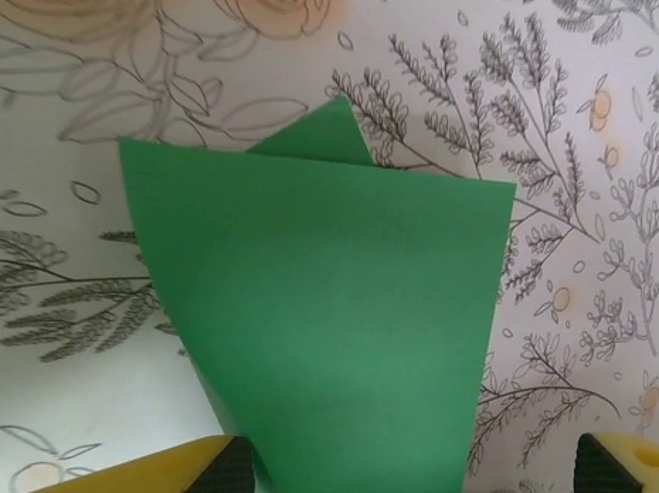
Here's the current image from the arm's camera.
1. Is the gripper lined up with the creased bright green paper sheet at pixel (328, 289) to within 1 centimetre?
No.
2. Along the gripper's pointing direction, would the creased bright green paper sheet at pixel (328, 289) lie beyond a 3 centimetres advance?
Yes.
